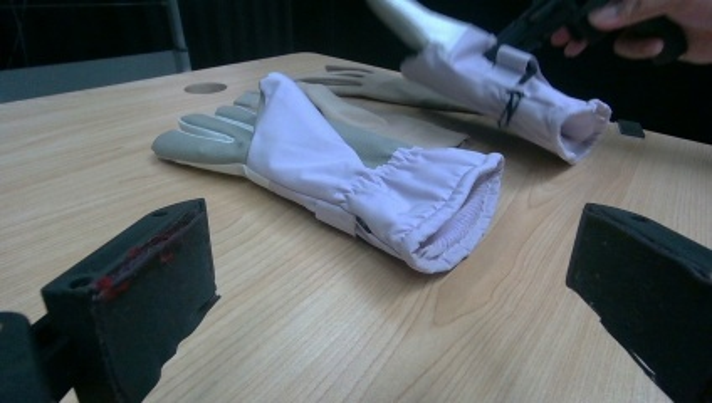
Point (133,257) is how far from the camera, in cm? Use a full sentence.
Looking through the camera, point (133,257) is about 6.2 cm away.
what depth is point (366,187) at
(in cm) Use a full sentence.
Measured from the camera, point (366,187) is 19.5 cm away.
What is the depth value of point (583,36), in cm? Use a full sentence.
The z-distance from the camera to point (583,36) is 29.6 cm.
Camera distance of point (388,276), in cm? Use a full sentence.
The camera's distance to point (388,276) comes out to 18.5 cm.
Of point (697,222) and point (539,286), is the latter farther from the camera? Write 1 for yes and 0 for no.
0
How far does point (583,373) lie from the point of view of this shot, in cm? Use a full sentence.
In camera coordinates, point (583,373) has a depth of 14.4 cm.
